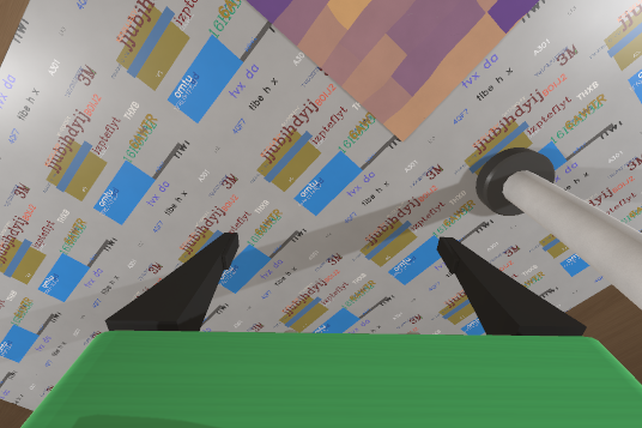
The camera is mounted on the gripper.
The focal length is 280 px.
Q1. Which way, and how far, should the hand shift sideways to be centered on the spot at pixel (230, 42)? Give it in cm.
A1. left by 10.6

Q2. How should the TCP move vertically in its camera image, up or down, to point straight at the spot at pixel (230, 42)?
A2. up

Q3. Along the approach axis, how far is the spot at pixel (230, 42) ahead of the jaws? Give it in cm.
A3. 22.4

